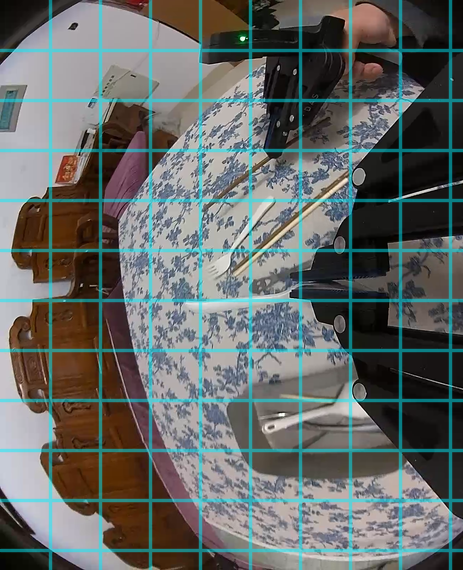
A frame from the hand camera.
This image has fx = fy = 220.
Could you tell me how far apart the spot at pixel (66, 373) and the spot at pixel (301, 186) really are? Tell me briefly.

Somewhere around 128 centimeters.

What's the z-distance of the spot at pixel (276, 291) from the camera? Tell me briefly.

Depth: 27 centimeters.

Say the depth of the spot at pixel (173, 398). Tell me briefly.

It's 42 centimeters away.

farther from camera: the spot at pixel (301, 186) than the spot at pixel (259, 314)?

No

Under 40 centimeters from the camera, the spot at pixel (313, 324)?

Yes

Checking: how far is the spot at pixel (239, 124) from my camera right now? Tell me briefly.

About 31 centimeters from the camera.

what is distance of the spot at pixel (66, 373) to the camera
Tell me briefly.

Roughly 80 centimeters from the viewpoint.

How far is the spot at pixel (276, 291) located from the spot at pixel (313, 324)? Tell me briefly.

Just about 6 centimeters.

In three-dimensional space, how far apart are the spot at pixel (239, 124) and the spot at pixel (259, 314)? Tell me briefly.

About 32 centimeters, straight-line.

